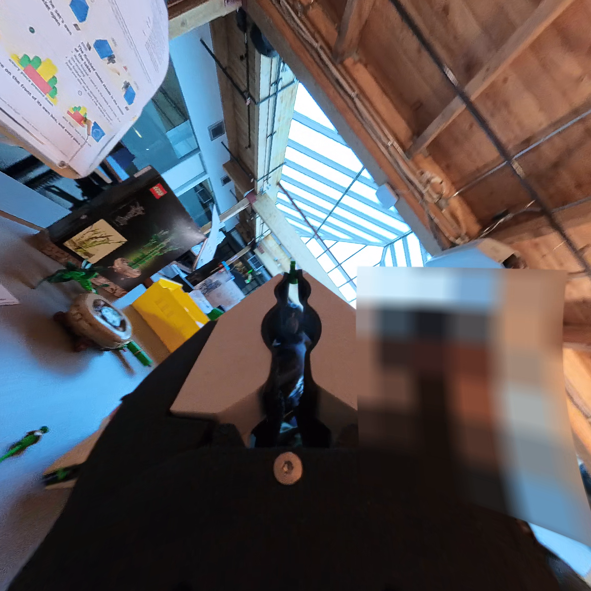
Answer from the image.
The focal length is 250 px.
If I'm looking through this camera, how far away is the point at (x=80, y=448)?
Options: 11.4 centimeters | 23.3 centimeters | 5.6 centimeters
23.3 centimeters

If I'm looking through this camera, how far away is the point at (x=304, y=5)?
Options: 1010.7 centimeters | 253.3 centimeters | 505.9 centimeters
253.3 centimeters

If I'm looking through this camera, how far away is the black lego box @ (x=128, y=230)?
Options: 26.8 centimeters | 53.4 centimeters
53.4 centimeters

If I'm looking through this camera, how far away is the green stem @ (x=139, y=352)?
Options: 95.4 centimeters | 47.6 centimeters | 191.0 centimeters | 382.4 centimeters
47.6 centimeters

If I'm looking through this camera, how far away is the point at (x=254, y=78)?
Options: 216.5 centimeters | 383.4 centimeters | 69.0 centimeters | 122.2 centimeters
383.4 centimeters

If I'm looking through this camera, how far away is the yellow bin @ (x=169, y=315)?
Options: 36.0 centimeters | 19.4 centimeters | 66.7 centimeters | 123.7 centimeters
66.7 centimeters

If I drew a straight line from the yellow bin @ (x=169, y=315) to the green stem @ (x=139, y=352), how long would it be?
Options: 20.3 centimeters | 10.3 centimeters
20.3 centimeters

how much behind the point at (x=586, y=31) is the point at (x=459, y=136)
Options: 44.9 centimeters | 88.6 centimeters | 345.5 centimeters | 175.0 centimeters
88.6 centimeters

